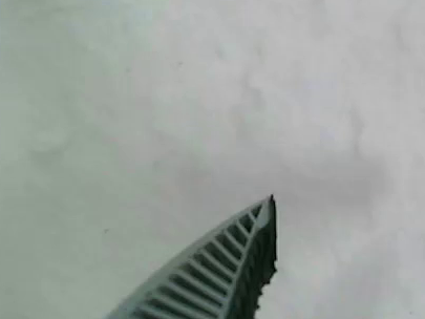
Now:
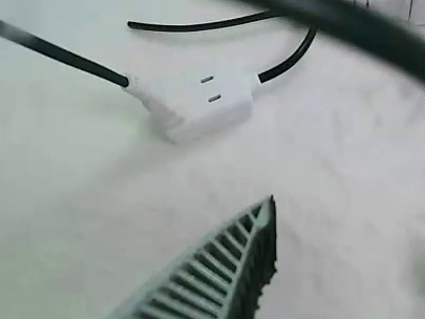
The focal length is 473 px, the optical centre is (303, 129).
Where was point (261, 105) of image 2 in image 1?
out of view
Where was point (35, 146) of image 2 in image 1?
out of view
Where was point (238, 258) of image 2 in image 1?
on the gripper
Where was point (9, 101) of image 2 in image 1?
out of view
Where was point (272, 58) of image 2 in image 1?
out of view
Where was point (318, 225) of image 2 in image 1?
out of view
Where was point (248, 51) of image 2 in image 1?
out of view
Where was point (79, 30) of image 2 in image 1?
out of view
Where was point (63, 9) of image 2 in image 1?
out of view
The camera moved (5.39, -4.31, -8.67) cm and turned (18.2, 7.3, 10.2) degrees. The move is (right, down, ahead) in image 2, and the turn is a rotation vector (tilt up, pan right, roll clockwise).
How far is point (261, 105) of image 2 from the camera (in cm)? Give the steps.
Match in image 1: out of view, so can't triangulate
Estimated depth ≈ 26.7 cm
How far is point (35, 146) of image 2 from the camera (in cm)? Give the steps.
Match in image 1: out of view, so can't triangulate
Estimated depth ≈ 26.5 cm
